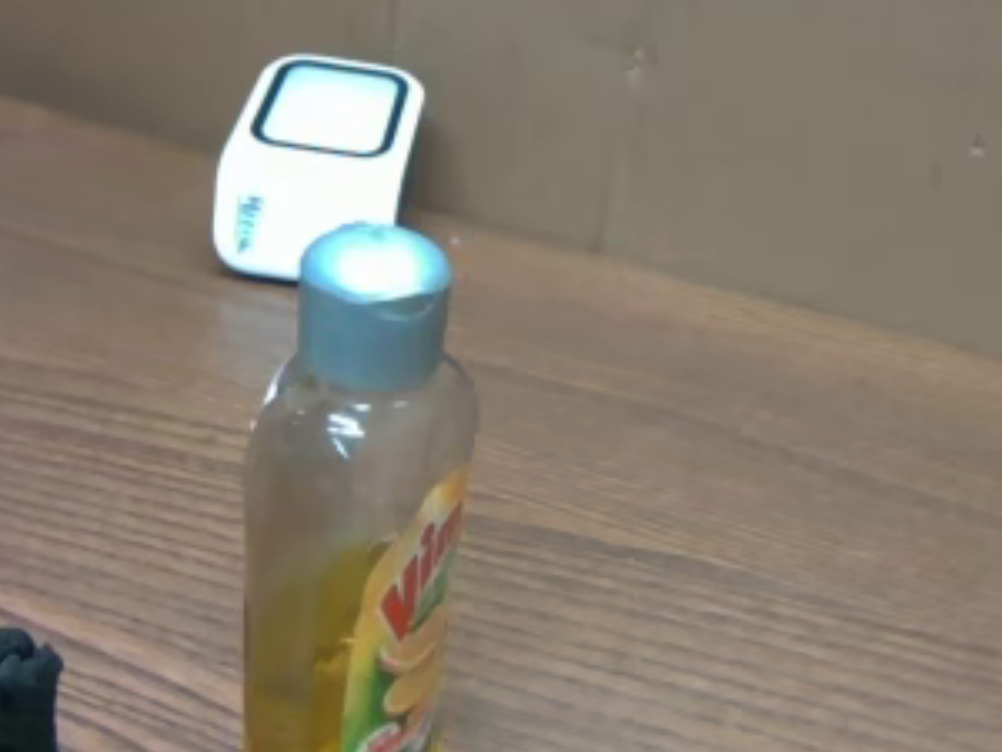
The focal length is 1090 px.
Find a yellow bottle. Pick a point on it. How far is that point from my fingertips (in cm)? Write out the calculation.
Where the fingertips would meet: at (622, 691), depth: about 9.5 cm
Yellow bottle: at (372, 409), depth: about 22.3 cm
Ahead = object depth - fingertip depth = 22.3 - 9.5 = 12.8 cm
Right of the fingertips: about -5.2 cm
Down from the fingertips: about -1.1 cm
Total distance = sqrt(ahead^2 + right^2 + down^2) = sqrt(12.8^2 + (-5.2)^2 + (-1.1)^2) = 13.9 cm
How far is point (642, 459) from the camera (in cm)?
46.8
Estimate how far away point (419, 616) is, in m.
0.243
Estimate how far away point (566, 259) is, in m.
0.646
